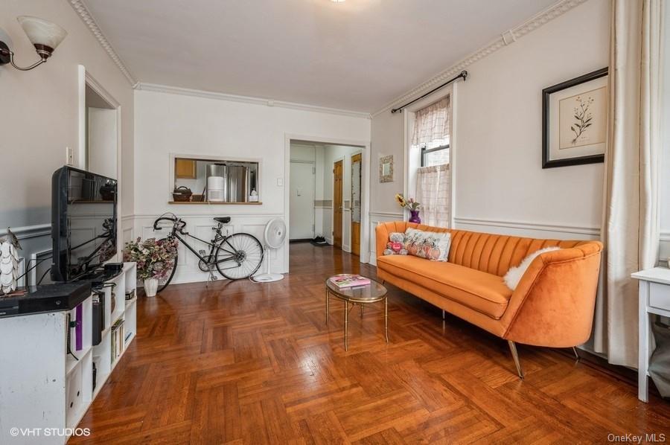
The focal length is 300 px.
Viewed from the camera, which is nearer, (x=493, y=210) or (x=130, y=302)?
(x=130, y=302)

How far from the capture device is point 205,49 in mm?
2920

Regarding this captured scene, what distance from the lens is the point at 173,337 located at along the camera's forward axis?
2344mm

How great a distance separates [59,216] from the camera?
56.5 inches

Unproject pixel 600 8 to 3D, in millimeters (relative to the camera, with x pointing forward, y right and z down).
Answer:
(2049, 1834, -1479)

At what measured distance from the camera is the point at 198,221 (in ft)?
13.1

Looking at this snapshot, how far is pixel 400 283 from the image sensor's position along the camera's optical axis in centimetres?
299

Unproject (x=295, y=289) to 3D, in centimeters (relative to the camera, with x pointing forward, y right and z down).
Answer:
(368, -48, 83)

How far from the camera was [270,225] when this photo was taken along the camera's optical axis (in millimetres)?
4062

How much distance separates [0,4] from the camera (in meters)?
1.47

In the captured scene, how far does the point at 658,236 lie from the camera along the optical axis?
69.6 inches

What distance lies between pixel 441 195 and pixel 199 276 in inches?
132

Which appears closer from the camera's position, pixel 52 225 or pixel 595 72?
pixel 52 225

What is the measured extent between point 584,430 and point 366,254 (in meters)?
3.82

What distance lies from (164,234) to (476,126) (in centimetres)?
394

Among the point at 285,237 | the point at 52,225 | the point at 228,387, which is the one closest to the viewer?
the point at 52,225

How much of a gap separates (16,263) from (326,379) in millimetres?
1627

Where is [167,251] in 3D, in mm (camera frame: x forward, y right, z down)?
(3391, -1920, 328)

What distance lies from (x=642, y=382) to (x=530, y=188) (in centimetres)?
149

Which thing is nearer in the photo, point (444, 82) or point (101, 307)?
point (101, 307)

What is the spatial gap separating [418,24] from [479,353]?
2.67 m

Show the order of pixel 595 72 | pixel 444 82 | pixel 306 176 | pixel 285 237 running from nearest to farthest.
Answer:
pixel 595 72 < pixel 444 82 < pixel 285 237 < pixel 306 176

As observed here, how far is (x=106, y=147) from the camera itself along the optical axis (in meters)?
3.11
